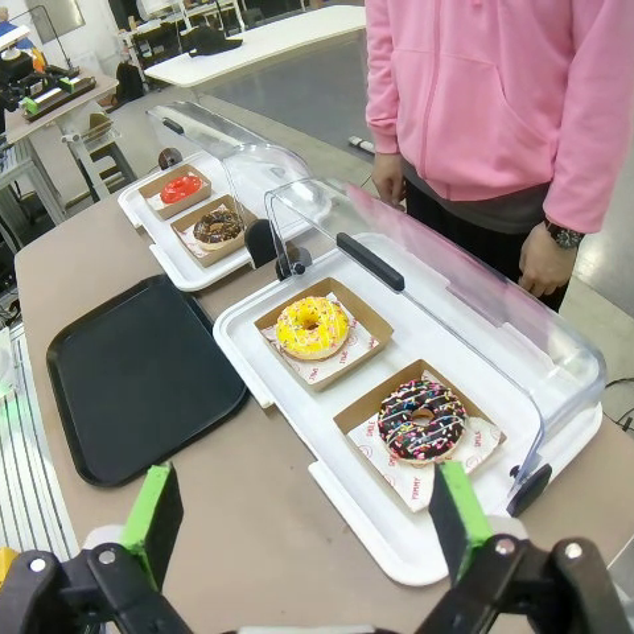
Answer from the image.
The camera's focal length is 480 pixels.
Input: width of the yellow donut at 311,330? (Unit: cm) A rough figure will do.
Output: Maybe 9 cm.
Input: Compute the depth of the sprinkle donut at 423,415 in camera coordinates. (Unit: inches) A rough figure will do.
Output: I'd say 19 in.
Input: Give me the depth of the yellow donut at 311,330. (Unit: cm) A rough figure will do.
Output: About 62 cm from the camera.
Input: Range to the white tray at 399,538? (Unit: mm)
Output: About 431 mm from the camera.
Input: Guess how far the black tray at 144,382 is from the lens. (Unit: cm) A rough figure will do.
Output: Approximately 66 cm.
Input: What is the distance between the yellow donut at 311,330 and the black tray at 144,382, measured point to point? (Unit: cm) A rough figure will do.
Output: Roughly 25 cm.
